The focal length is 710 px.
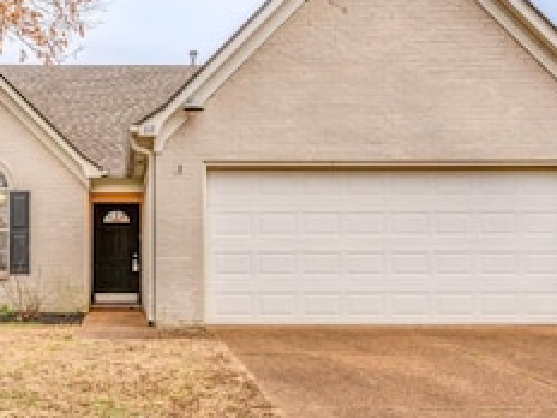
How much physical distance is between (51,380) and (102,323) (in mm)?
5058

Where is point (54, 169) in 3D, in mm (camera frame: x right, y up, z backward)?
(-4332, 767, -13073)

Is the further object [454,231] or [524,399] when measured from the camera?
[454,231]

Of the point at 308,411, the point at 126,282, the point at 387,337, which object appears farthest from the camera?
the point at 126,282

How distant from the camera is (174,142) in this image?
1038cm

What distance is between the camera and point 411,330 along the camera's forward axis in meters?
10.4

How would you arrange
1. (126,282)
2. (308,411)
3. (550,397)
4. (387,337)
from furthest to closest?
(126,282) → (387,337) → (550,397) → (308,411)

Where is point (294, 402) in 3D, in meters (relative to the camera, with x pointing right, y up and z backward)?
(0.09, -1.55, -5.71)

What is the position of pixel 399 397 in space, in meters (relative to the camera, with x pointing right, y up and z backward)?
(0.95, -1.57, -6.10)

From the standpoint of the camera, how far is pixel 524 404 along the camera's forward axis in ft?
20.0

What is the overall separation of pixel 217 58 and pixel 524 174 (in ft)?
15.8

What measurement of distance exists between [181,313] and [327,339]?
7.32ft

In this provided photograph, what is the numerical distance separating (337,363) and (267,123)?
14.1ft

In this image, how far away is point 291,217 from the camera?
10755mm

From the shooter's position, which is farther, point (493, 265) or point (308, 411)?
point (493, 265)

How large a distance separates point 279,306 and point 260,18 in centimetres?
420

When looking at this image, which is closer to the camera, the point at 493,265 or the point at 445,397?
the point at 445,397

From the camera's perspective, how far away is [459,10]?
11.3 metres

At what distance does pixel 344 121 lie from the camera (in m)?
10.8

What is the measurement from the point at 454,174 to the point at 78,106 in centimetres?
901

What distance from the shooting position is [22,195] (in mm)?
12824

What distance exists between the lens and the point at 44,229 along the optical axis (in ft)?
42.5

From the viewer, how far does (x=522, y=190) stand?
11372 millimetres
